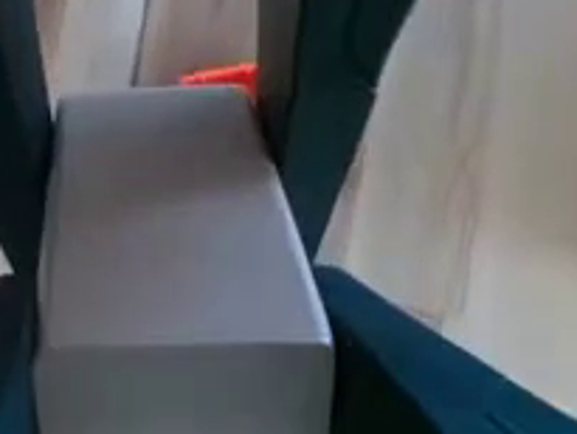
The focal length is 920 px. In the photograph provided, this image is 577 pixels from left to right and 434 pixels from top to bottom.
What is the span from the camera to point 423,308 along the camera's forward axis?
0.35 meters

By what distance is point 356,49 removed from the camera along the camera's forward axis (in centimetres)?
10.9

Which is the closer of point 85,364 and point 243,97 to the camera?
point 85,364

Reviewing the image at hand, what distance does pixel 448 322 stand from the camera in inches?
13.75

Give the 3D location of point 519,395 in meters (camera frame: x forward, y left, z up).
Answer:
(0.080, -0.018, -0.014)

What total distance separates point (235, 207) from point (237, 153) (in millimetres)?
13

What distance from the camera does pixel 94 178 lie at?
11.0 centimetres

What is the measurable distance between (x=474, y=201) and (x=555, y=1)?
80mm

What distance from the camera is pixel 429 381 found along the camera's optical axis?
0.08 meters

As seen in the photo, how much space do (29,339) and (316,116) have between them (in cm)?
4.6

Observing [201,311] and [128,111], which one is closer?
[201,311]

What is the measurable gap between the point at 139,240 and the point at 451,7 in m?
0.27

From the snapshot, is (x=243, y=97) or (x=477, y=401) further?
(x=243, y=97)

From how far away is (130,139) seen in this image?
4.68 inches

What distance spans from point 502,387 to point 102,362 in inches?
1.35

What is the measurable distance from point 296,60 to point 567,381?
0.917ft

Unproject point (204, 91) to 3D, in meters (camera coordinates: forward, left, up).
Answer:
(0.133, 0.013, 0.018)

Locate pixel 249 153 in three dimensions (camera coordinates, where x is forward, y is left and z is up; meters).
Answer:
(0.118, 0.005, 0.008)

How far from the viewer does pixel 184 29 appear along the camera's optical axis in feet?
1.07

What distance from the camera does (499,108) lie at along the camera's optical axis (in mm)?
354

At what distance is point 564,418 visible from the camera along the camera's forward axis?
76mm
